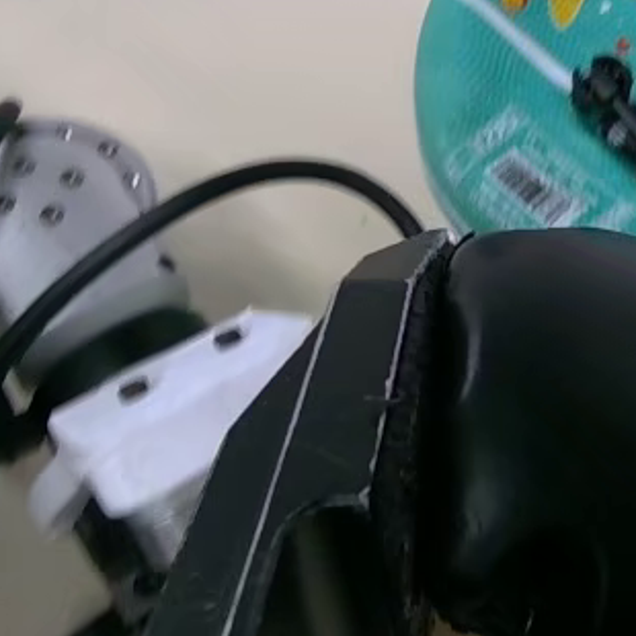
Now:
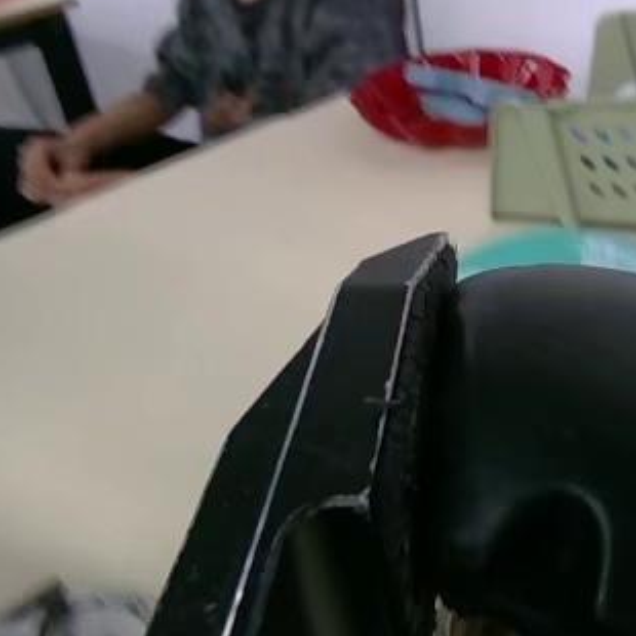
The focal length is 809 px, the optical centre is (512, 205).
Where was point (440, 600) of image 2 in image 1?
on the gripper
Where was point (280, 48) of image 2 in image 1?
out of view
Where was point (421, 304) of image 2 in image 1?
on the gripper
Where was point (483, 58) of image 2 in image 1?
out of view
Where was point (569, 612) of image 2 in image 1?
on the gripper
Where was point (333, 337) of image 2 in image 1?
on the gripper
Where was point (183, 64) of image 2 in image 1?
out of view
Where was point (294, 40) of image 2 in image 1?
out of view
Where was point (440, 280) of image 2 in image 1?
on the gripper
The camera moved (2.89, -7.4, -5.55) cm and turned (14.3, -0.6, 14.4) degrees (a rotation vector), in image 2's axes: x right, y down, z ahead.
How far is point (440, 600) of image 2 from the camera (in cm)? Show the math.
Match in image 1: it moves with the camera, so can't triangulate
Depth by eye ≈ 6.6 cm
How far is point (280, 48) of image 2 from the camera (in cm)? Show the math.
Match in image 1: out of view, so can't triangulate
Depth by eye ≈ 120.0 cm
